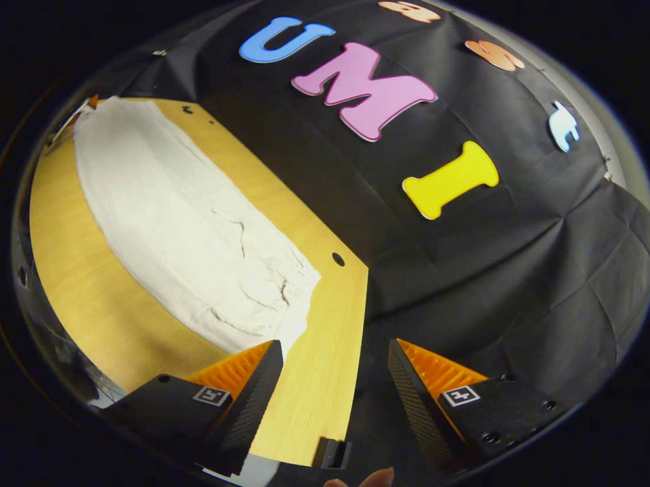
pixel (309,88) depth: 53.0 cm.
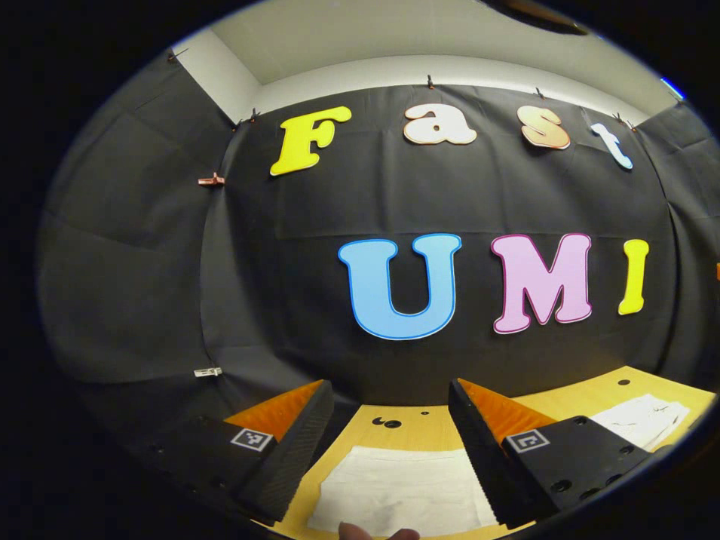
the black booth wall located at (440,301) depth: 61.5 cm.
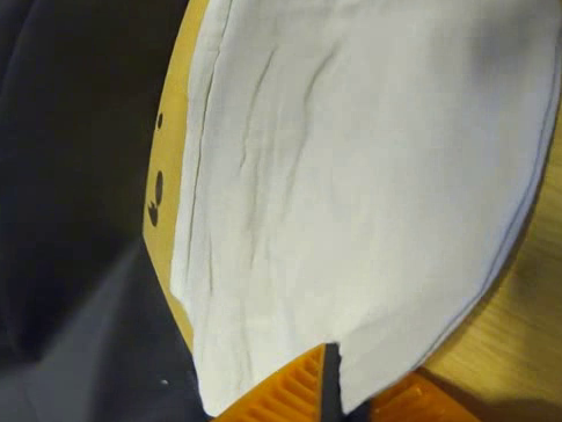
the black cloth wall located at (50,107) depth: 42.5 cm.
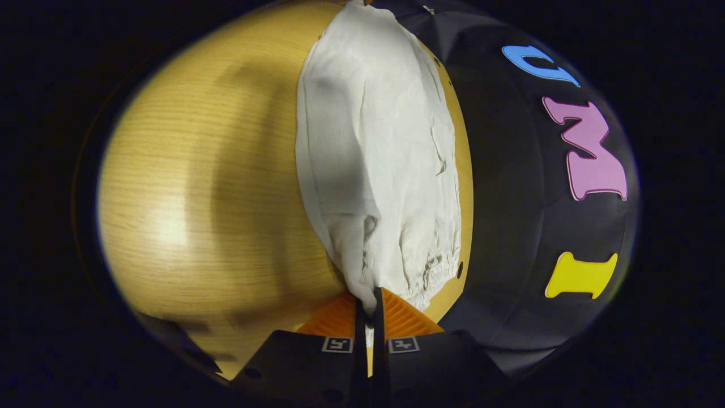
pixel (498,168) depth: 48.6 cm.
